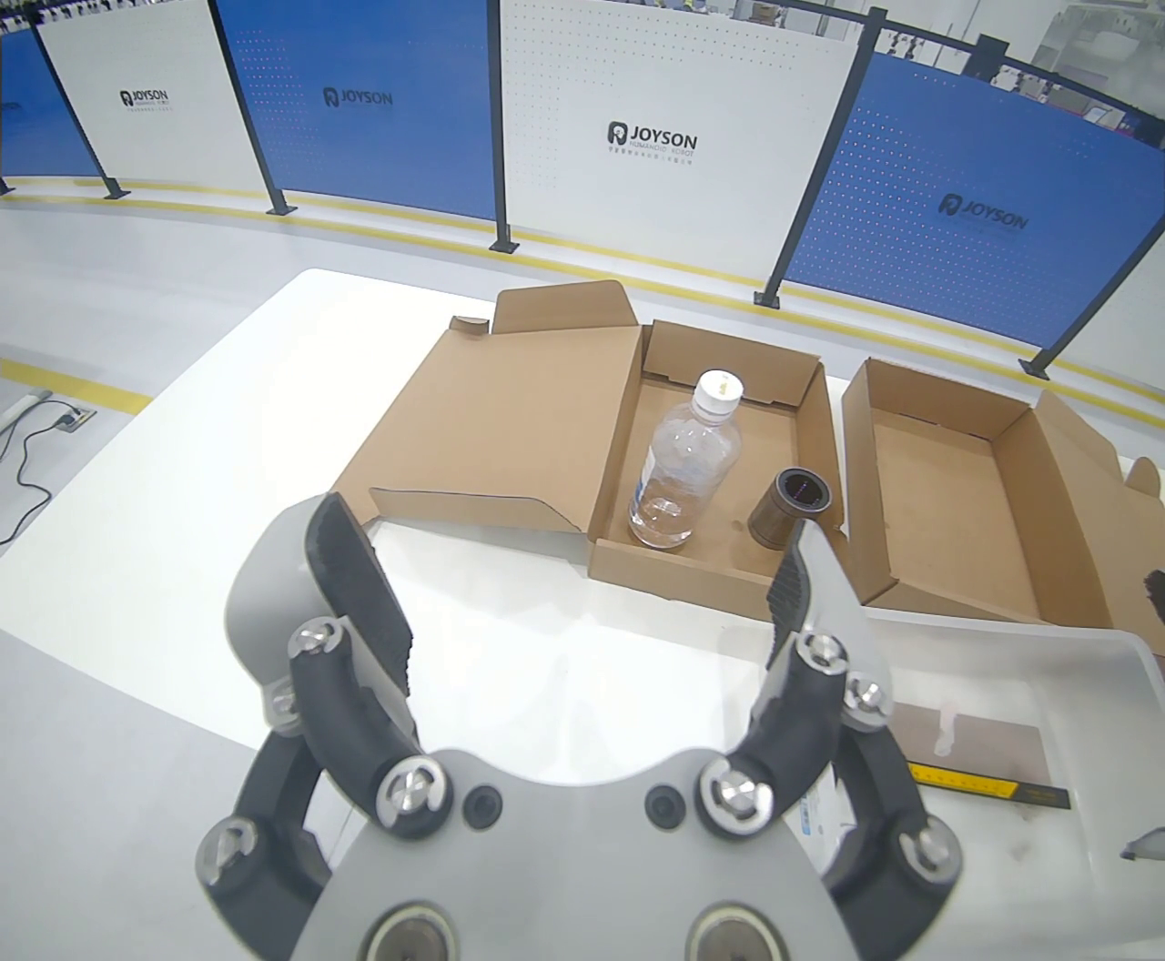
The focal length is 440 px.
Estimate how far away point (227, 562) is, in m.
0.389
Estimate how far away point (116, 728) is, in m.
0.868
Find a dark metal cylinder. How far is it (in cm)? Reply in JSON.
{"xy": [791, 505], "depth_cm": 37.5}
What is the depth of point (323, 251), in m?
2.280
